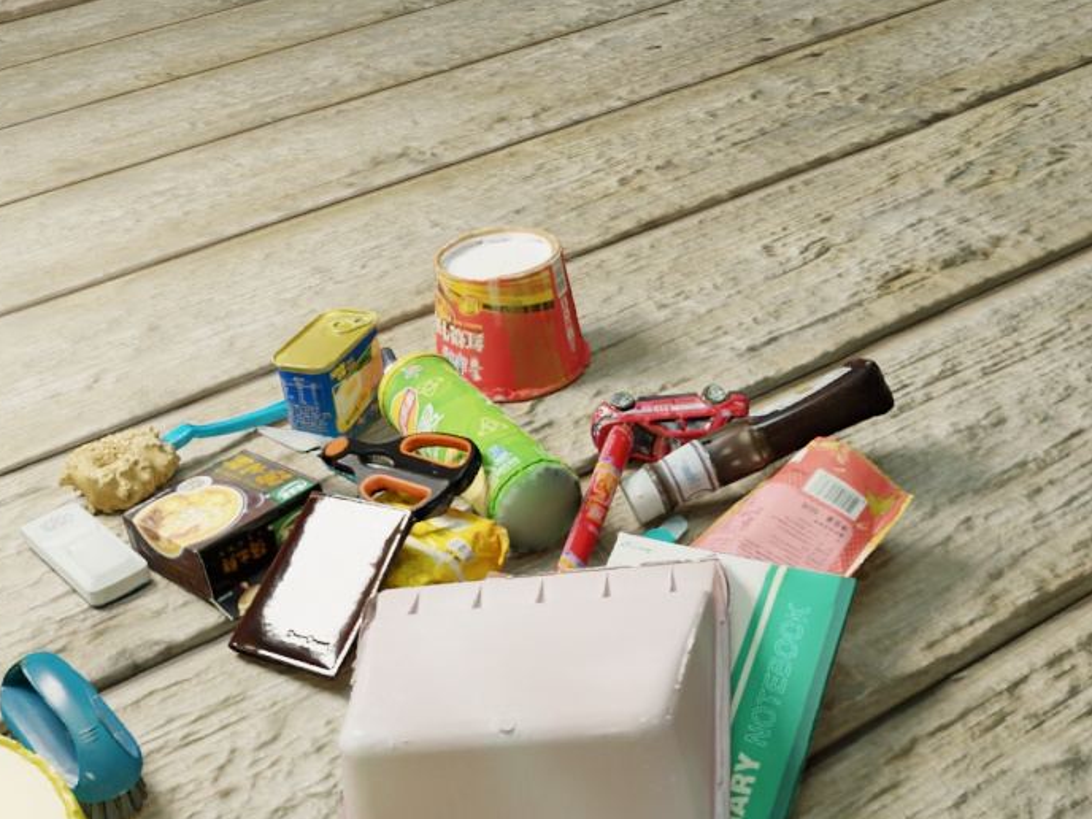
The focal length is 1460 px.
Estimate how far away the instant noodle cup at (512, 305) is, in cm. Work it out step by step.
Edge pixels: (511, 228), (511, 402)
Physical span across the line of sight ≈ 14.8 cm
Span in the image = 402 - 228 = 174 px
Distance = focal length · physical span / span in the image = 1460 · 14.8 / 174 = 124.2 cm
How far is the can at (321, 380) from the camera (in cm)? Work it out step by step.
Edge pixels: (328, 311), (328, 437)
Physical span across the line of sight ≈ 10.3 cm
Span in the image = 437 - 311 = 126 px
Distance = focal length · physical span / span in the image = 1460 · 10.3 / 126 = 119.3 cm
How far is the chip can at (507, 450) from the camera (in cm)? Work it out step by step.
Edge pixels: (394, 362), (565, 537)
Physical span across the line of sight ≈ 18.2 cm
Span in the image = √((565 - 394)² + (537 - 362)²) = 245 px
Distance = focal length · physical span / span in the image = 1460 · 18.2 / 245 = 108.5 cm
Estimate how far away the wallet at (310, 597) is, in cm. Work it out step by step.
Edge pixels: (365, 499), (284, 665)
Physical span across the line of sight ≈ 12.1 cm
Span in the image = √((365 - 284)² + (665 - 499)²) = 185 px
Distance = focal length · physical span / span in the image = 1460 · 12.1 / 185 = 95.5 cm
